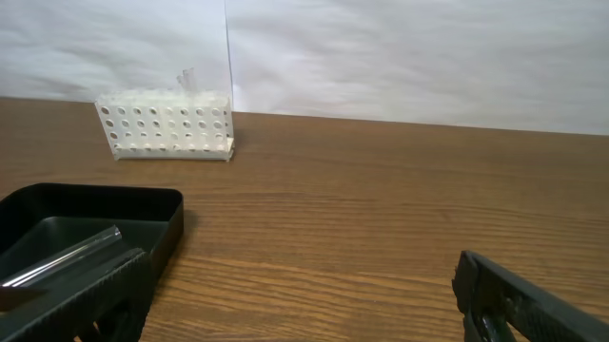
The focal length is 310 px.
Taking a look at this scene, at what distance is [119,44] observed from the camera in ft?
1.96

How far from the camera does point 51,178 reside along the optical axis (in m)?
0.43

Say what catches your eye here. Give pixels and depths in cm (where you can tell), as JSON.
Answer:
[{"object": "tray", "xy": [163, 214]}, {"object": "rack", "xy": [167, 127], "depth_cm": 45.7}, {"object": "tube", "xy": [62, 256], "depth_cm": 30.6}, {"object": "white wall", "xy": [400, 57], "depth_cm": 55.4}]

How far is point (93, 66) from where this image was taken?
2.059ft

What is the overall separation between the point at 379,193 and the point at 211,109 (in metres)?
0.26

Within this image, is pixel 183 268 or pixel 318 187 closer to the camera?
pixel 183 268

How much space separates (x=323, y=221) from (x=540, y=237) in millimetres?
251

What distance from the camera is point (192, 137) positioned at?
18.25 inches

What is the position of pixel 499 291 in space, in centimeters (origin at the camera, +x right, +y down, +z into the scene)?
(4.9, 2.9, 7.7)

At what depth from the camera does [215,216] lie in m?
0.37

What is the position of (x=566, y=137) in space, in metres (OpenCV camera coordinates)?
(0.497, -0.070, 0.583)

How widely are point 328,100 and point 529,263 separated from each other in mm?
420

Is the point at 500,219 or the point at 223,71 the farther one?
the point at 223,71

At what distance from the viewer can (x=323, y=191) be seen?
1.382 ft

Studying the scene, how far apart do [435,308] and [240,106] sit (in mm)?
510

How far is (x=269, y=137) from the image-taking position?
0.55m

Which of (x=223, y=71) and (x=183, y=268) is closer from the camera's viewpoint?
(x=183, y=268)

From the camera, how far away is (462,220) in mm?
378
